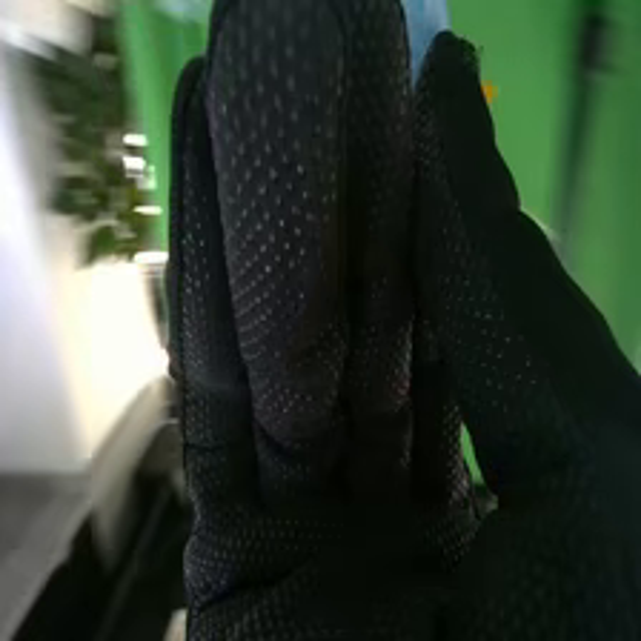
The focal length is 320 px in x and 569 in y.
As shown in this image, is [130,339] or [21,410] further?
[130,339]

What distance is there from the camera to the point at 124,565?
274.4 centimetres

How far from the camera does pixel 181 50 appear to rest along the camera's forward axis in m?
1.172

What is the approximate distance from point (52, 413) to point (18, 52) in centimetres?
147.8

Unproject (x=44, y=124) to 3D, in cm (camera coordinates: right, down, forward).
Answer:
(-199.2, -77.9, 228.5)

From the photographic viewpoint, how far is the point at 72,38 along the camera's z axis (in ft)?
7.320

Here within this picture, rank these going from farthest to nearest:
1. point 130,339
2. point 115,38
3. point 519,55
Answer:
point 130,339
point 115,38
point 519,55

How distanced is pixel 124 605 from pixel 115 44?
2.396 m

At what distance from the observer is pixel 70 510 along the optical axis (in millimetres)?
2592

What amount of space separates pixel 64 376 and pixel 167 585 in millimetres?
1216

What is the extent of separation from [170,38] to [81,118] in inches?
70.03

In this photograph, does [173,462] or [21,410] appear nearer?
[21,410]

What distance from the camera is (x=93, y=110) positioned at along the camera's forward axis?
7.928 ft

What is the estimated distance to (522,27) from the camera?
3.388 feet

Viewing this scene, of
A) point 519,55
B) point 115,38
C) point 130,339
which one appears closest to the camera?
point 519,55

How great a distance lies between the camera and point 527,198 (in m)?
1.143

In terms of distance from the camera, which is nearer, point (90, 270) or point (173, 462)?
point (90, 270)

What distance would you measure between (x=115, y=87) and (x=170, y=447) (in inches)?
76.72

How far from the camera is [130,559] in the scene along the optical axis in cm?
269.8

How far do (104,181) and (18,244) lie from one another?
605 millimetres

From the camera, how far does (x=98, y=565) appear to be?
107.48 inches

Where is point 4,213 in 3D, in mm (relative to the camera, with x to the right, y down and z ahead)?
(-2197, -408, 2210)

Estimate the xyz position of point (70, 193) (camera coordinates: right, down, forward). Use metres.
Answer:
(-1.927, -0.536, 2.432)
